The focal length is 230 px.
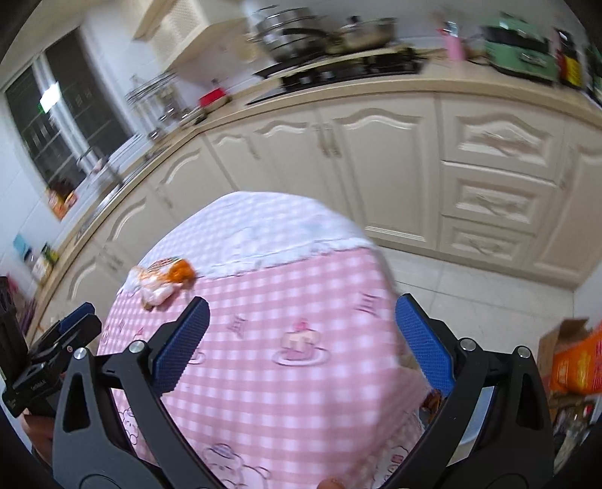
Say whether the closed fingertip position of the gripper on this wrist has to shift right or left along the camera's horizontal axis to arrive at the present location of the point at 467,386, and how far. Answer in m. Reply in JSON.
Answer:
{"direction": "right", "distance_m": 0.048}

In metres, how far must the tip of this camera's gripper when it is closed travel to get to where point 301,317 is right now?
0.120

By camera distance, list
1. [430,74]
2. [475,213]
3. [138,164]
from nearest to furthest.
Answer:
1. [430,74]
2. [475,213]
3. [138,164]

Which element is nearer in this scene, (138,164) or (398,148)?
(398,148)

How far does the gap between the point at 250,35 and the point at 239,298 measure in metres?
1.535

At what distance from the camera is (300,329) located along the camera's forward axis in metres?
0.227

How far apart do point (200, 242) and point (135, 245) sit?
0.918 m

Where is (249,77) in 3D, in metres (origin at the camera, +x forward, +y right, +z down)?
(1.359, -0.379, -1.100)

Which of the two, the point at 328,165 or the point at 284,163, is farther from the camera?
the point at 284,163

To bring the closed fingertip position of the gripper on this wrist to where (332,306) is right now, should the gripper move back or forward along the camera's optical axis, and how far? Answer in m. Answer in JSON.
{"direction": "forward", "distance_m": 0.103}

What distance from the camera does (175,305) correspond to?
12.59 inches

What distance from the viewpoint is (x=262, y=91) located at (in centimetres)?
122.6

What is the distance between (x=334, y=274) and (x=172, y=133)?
5.978 feet

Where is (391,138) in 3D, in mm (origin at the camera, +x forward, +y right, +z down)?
(646, 275, -291)

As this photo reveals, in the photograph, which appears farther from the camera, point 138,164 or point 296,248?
point 138,164

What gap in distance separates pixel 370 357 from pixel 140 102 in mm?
1986

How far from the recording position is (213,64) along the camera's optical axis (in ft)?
4.562

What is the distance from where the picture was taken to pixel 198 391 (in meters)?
0.204

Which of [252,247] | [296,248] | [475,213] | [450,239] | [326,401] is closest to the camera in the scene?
[326,401]

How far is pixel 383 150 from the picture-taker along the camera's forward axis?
695 millimetres

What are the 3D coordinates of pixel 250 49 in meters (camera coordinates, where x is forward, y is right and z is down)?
(1.131, -0.340, -1.179)

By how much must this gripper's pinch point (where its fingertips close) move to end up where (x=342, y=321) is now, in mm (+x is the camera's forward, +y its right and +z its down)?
(87, 39, 52)

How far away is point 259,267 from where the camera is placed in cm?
31.0

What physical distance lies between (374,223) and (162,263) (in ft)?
2.838

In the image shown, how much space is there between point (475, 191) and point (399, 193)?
0.288 meters

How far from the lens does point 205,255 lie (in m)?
0.377

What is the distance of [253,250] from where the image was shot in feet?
1.115
